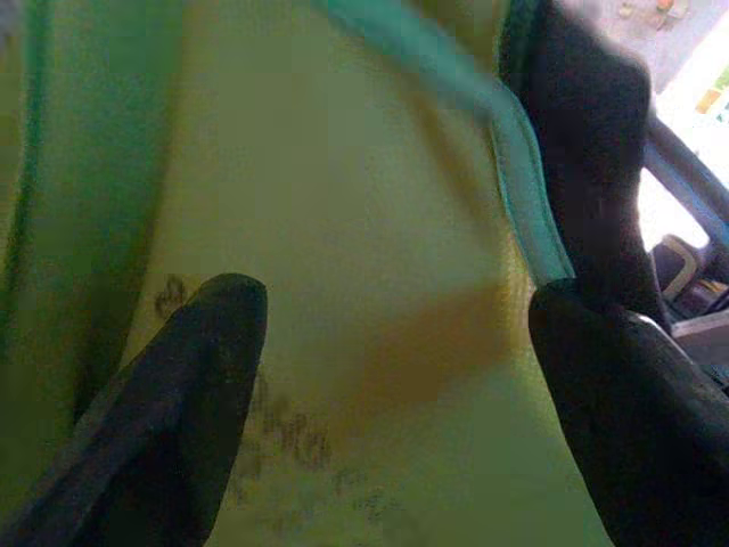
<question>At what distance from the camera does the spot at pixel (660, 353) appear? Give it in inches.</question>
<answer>2.6 inches</answer>
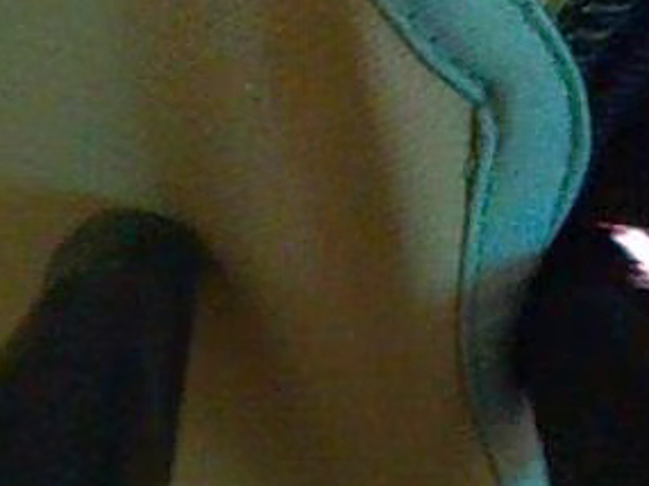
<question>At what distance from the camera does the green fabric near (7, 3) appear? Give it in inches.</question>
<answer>3.4 inches</answer>
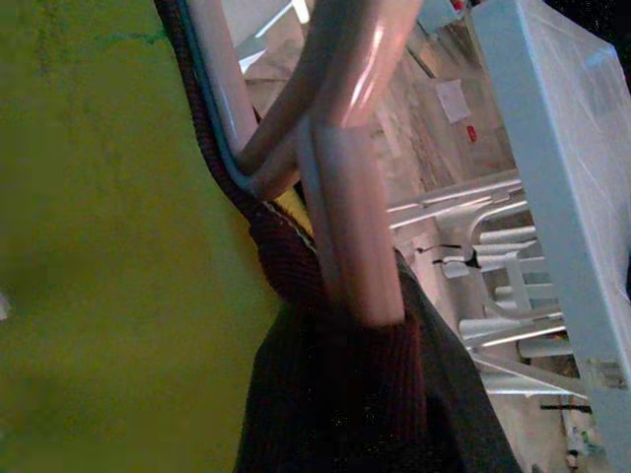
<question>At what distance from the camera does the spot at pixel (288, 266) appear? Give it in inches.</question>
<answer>2.7 inches</answer>
